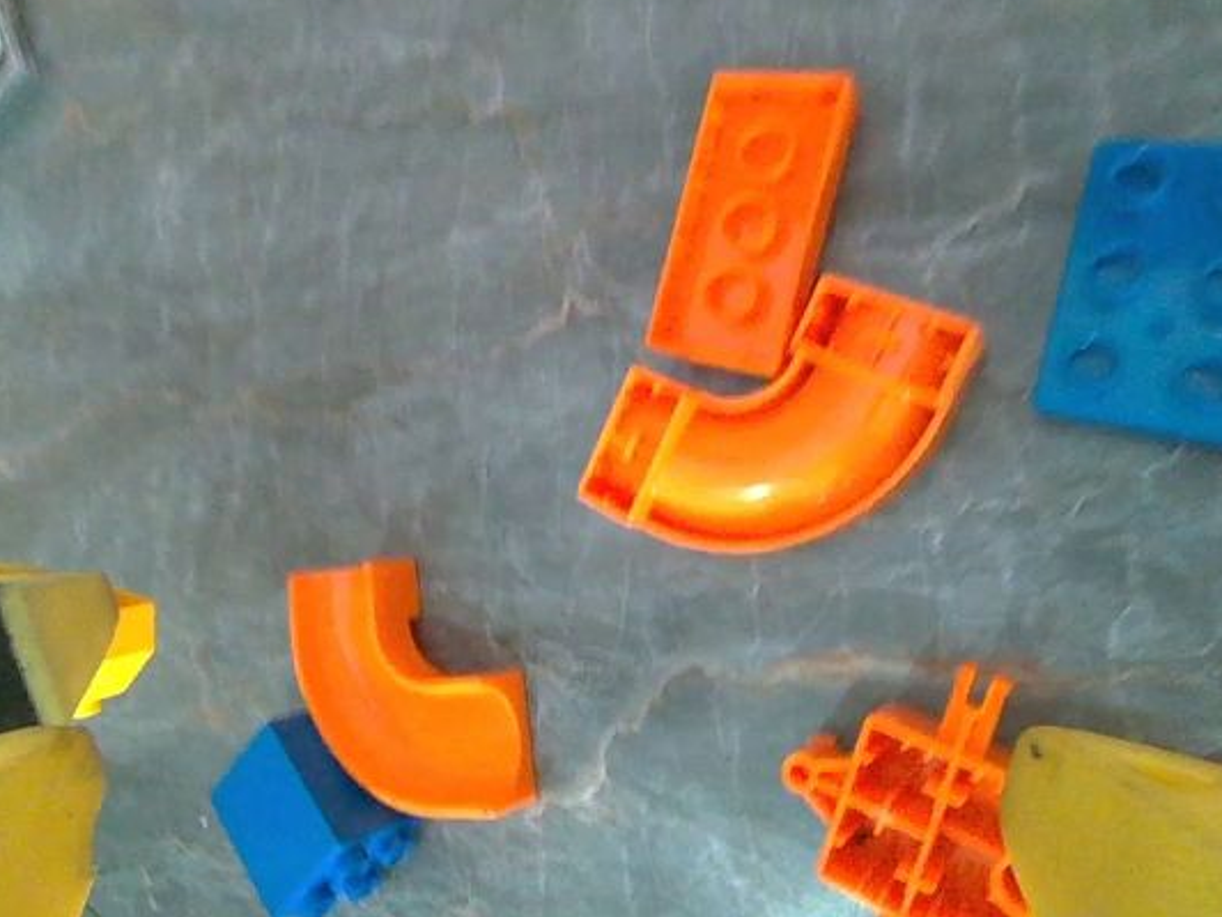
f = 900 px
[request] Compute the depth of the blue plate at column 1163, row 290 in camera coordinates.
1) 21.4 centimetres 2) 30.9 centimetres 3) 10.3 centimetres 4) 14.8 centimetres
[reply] 4) 14.8 centimetres
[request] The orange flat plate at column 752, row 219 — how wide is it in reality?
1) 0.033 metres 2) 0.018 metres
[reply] 1) 0.033 metres
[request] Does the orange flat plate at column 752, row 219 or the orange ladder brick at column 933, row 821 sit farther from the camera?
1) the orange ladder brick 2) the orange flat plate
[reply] 2) the orange flat plate
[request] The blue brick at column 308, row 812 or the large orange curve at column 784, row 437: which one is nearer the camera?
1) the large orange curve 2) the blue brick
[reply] 1) the large orange curve
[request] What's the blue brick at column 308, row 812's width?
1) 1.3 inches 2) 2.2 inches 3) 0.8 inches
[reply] 1) 1.3 inches
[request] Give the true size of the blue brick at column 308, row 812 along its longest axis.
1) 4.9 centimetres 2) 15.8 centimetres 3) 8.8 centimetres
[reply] 1) 4.9 centimetres
